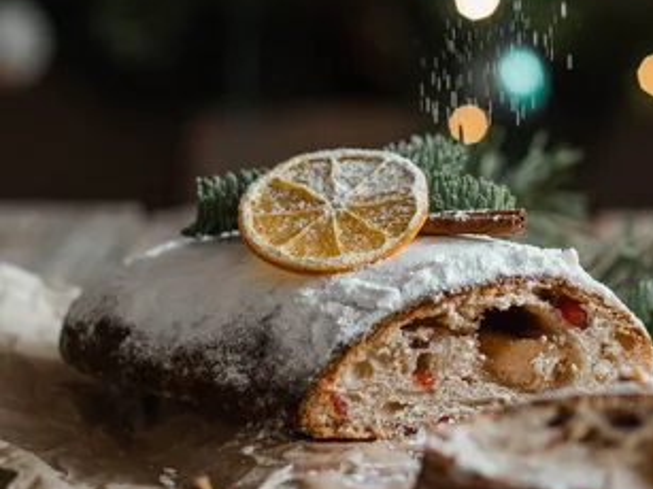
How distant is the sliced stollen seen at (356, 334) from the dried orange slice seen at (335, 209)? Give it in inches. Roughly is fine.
approximately 2 inches
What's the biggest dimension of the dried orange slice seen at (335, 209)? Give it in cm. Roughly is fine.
approximately 6 centimeters
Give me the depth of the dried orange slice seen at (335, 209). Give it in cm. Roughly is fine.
approximately 75 centimeters
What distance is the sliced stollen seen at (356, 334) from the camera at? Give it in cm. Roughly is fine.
approximately 72 centimeters
